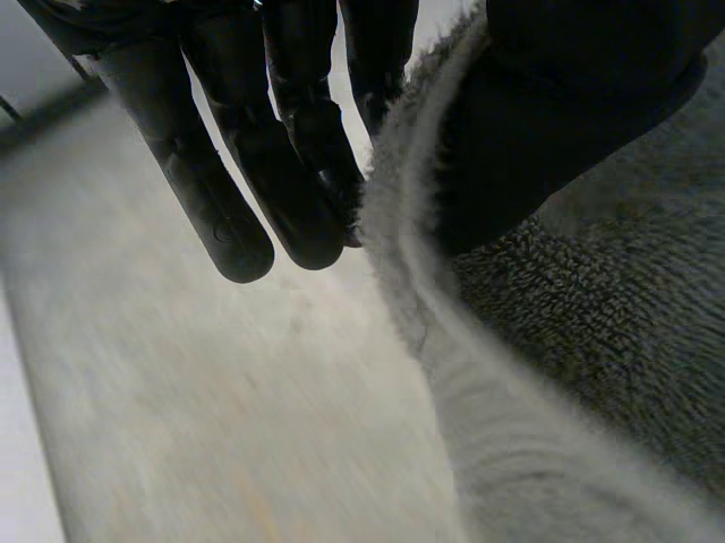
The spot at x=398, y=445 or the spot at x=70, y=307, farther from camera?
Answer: The farther one is the spot at x=70, y=307.
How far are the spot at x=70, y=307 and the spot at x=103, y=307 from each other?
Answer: Looks like 7.5 cm.
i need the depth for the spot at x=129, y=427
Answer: About 63.8 cm.
